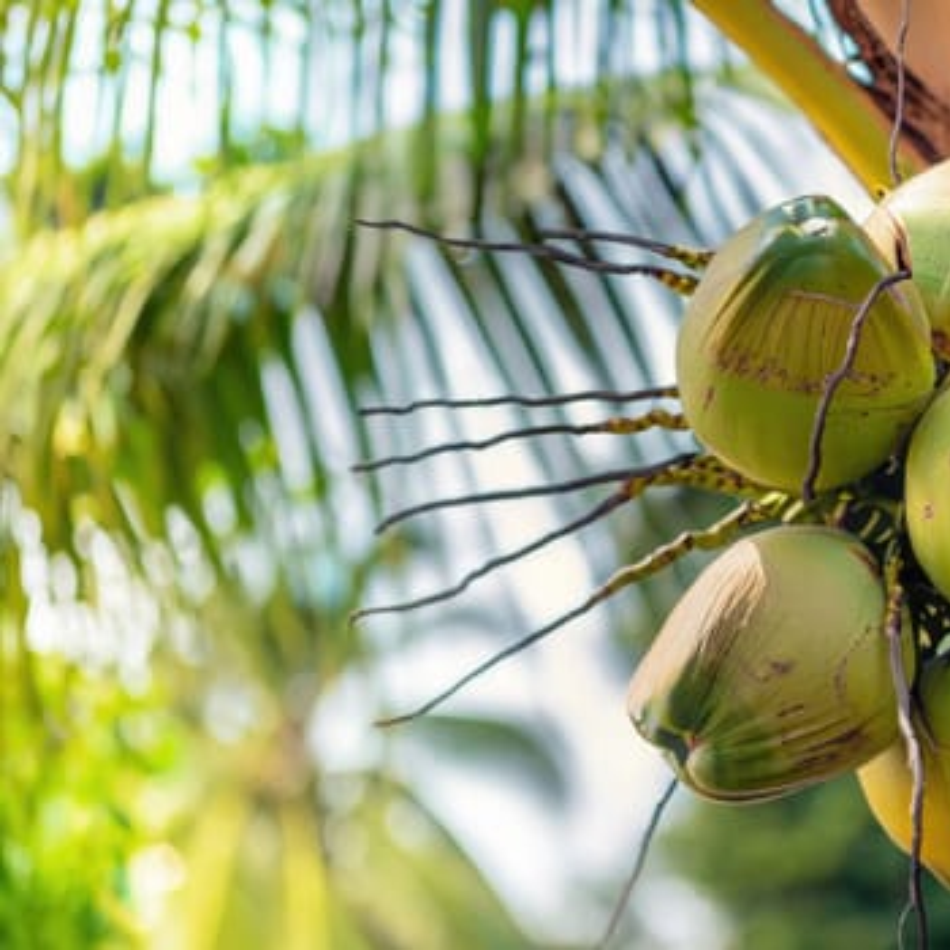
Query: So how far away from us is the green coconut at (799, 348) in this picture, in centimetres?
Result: 240.1 cm.
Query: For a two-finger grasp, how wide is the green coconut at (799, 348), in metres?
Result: 0.180 m.
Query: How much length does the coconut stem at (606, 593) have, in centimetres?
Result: 35.7 cm.
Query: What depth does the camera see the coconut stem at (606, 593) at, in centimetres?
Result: 257.6 cm.
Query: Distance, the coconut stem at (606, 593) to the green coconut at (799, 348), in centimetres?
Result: 28.6 cm.
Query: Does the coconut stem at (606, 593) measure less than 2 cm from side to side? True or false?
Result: True.
